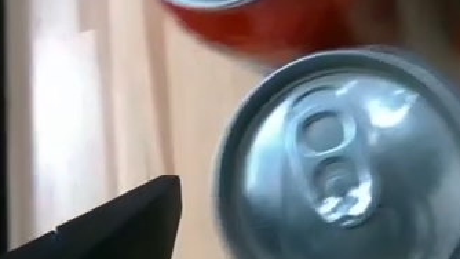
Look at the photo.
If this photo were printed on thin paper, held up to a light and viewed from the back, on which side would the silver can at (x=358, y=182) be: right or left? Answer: left
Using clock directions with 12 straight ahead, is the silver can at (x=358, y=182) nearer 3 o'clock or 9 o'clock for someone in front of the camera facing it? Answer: 9 o'clock
